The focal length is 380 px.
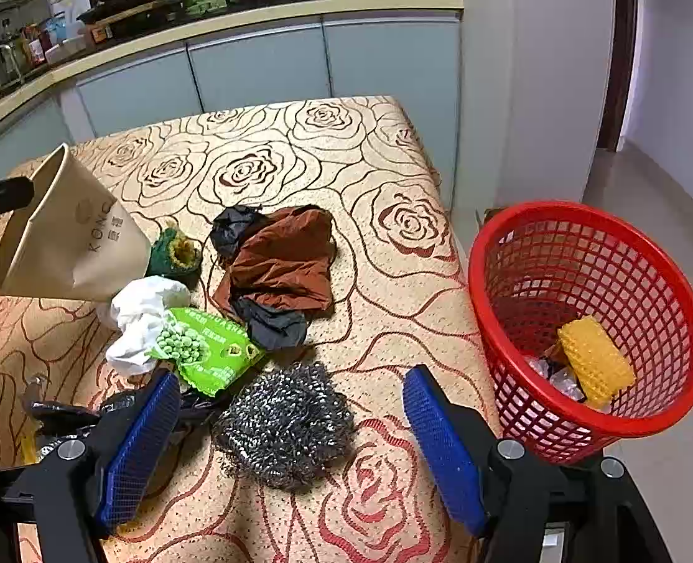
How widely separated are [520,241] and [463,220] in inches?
37.69

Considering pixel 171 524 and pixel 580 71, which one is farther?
pixel 580 71

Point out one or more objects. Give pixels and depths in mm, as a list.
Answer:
- steel scourer [286, 423]: 132 mm

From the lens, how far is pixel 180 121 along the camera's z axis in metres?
0.462

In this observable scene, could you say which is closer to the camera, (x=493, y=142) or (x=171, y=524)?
(x=171, y=524)

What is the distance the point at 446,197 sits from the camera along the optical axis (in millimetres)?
1275

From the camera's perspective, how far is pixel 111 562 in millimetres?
115

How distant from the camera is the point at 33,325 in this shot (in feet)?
0.714

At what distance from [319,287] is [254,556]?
0.142 metres

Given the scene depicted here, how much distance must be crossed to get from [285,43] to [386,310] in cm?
91.0

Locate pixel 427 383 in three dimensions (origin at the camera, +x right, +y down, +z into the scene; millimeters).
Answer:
(24, 30, 109)

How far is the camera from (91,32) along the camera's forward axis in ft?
3.296

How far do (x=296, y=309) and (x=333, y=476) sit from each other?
9.0cm

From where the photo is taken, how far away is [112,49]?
0.757 m

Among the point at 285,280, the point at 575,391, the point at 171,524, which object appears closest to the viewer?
the point at 171,524

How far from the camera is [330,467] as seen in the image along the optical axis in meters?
0.156

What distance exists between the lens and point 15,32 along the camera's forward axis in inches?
29.24

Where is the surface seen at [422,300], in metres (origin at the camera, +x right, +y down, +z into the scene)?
(0.045, 0.011, 0.222)
